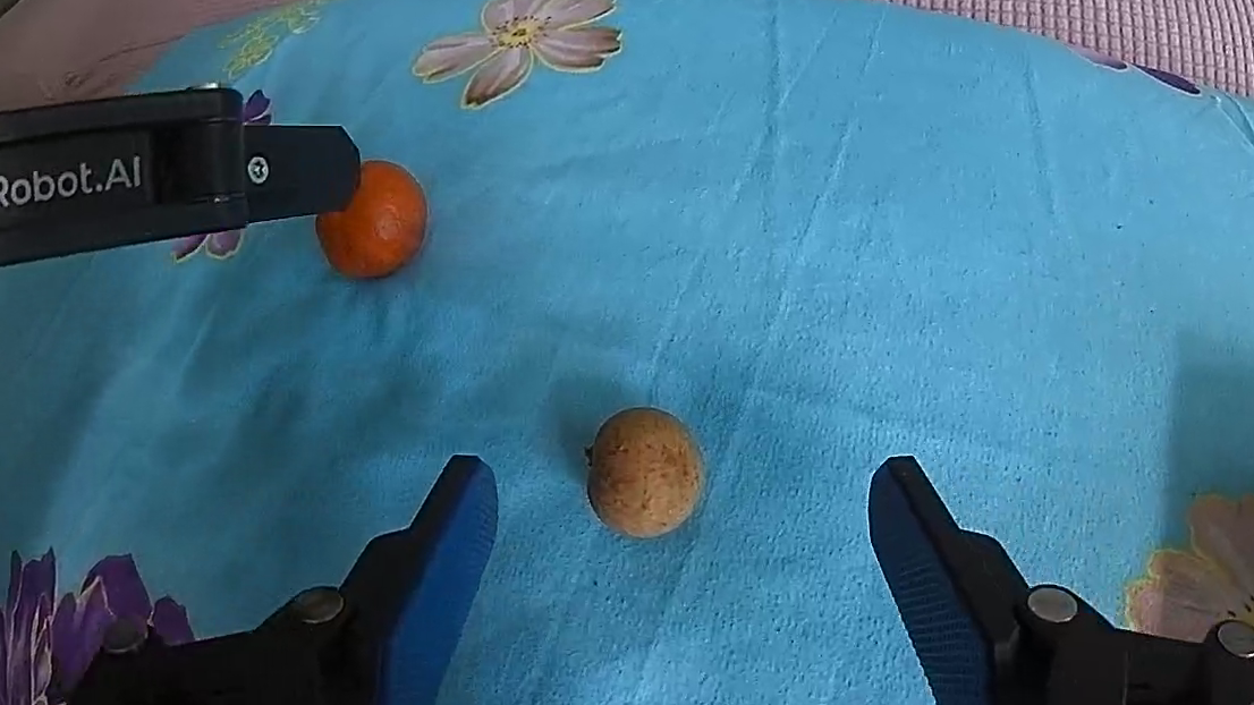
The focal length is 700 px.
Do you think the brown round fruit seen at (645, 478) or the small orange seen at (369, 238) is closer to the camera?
the brown round fruit
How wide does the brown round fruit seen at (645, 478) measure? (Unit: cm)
2.3 cm
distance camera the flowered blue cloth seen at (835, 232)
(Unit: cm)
18.1 cm
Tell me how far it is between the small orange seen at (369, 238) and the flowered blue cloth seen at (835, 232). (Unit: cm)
13.0 cm
